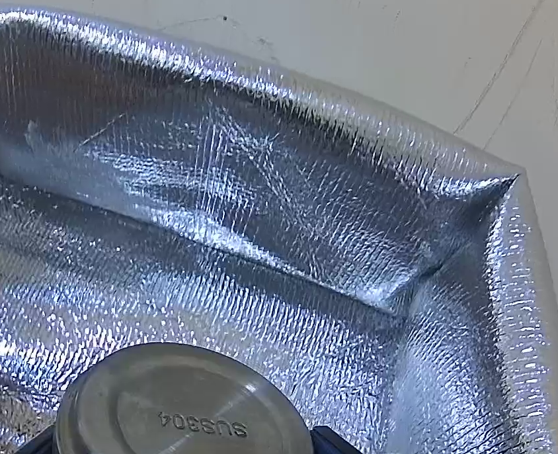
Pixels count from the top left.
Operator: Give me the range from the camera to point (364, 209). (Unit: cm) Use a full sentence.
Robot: Along the camera's viewing axis, point (364, 209) is 22 cm out.
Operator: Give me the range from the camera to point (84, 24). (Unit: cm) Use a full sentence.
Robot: Along the camera's viewing axis, point (84, 24) is 17 cm out.
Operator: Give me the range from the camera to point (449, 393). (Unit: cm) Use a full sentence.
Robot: Along the camera's viewing axis, point (449, 393) is 18 cm out.
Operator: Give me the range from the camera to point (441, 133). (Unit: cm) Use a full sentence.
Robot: Along the camera's viewing axis, point (441, 133) is 20 cm out.
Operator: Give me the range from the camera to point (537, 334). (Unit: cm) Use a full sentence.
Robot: Along the camera's viewing axis, point (537, 334) is 15 cm out.
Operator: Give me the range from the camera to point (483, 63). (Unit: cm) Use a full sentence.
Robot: Along the camera's viewing axis, point (483, 63) is 22 cm out.
